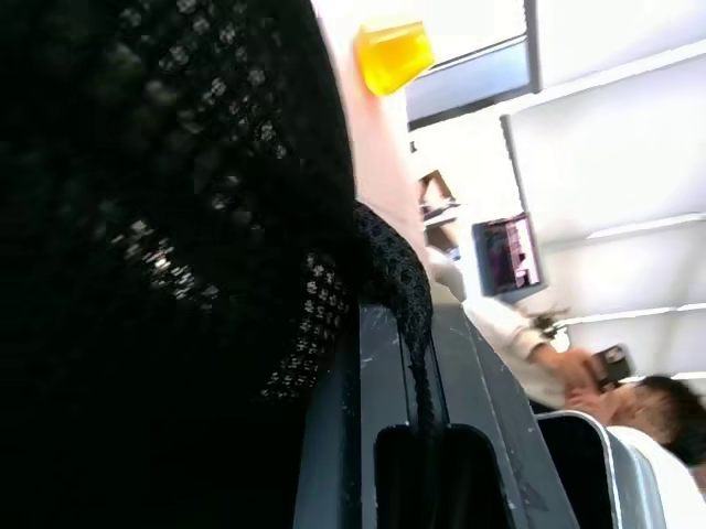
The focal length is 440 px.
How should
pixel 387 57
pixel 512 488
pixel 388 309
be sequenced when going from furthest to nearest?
pixel 387 57
pixel 388 309
pixel 512 488

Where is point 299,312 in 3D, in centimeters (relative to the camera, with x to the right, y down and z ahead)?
(-1.0, 0.8, 7.7)

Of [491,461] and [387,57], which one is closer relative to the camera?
[491,461]

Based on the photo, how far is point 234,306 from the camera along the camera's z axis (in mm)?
76

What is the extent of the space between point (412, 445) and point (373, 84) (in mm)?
582

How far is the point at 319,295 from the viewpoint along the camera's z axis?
3.04 inches

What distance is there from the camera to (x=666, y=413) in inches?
34.50

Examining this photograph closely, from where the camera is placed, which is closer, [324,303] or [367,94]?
[324,303]

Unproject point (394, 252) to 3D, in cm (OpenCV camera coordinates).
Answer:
(0.7, -0.2, 7.5)

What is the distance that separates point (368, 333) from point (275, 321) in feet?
0.06

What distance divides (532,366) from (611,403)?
16.4 centimetres

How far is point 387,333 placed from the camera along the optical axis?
0.219 ft

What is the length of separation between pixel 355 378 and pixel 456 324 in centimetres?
2.0

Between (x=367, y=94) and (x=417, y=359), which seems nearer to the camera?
(x=417, y=359)

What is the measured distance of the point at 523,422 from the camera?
5.9 cm

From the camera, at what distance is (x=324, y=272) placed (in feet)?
0.25

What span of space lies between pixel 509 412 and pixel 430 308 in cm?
2.0

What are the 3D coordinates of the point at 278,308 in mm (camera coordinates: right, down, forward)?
(-13, 7, 75)

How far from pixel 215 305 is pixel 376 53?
21.29 inches

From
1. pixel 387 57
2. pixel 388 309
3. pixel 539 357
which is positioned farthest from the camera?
pixel 539 357

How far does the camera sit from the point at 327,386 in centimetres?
6.2

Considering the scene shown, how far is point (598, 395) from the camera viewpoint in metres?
0.87

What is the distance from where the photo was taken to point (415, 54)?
0.54 metres
